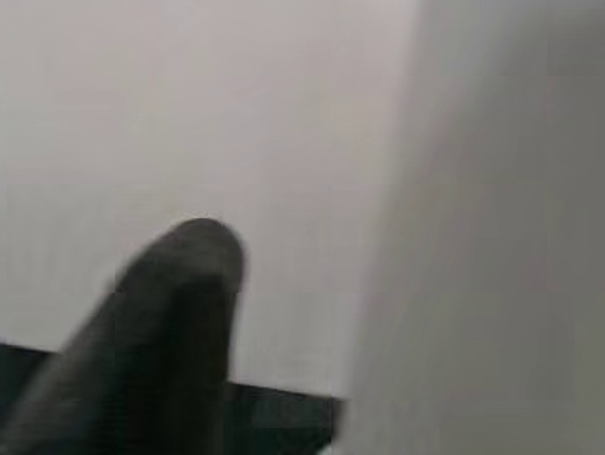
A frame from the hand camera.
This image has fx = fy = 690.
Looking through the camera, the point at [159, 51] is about 36.4 cm away.
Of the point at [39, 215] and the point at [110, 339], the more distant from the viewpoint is the point at [39, 215].
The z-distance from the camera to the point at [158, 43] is 36.1 cm.
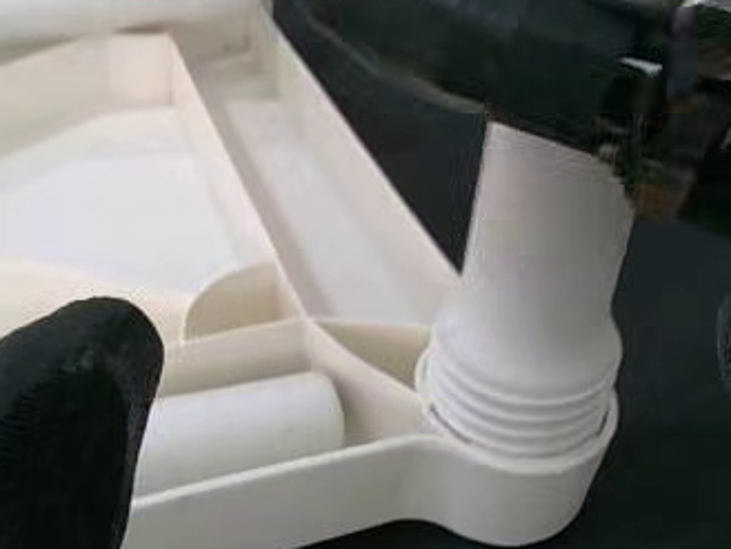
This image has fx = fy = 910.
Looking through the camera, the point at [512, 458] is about 25.9 cm away.
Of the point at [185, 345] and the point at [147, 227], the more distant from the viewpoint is the point at [147, 227].
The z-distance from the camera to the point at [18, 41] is 40.5 cm.
